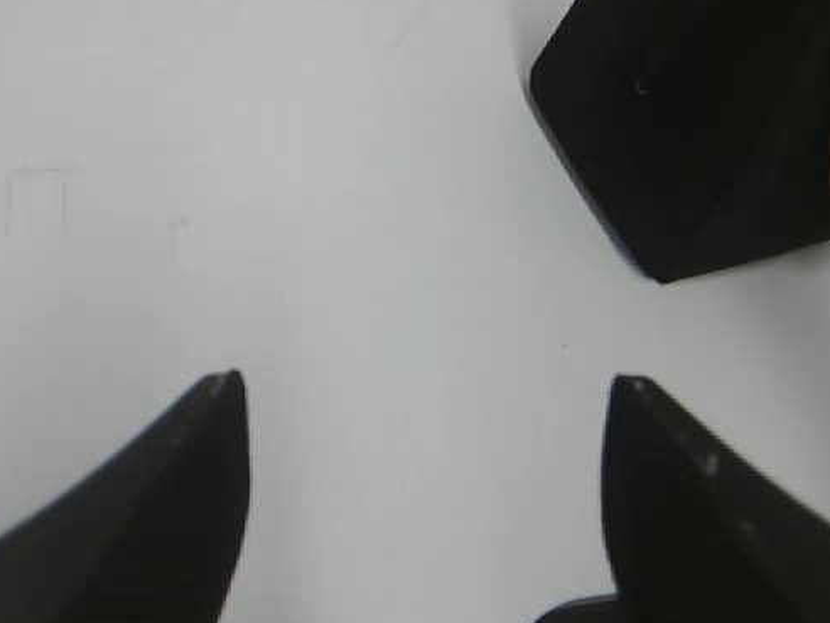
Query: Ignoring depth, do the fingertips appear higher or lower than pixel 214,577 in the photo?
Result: The fingertips are higher in the photo.
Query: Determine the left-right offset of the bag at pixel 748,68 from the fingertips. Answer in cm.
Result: The left-right offset of the bag at pixel 748,68 with respect to the end effector is 12 centimeters to the right.
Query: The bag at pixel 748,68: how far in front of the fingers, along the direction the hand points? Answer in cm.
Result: For the fingertips to be even with the bag at pixel 748,68, the arm must advance 22 centimeters.
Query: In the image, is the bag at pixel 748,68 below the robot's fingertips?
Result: No.
